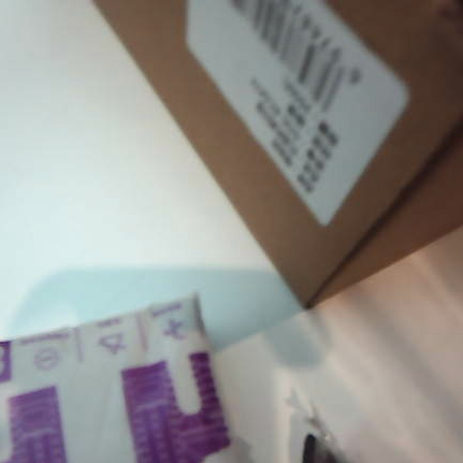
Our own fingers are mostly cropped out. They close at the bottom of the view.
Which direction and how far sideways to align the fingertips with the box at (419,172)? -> 4.7 centimetres to the right
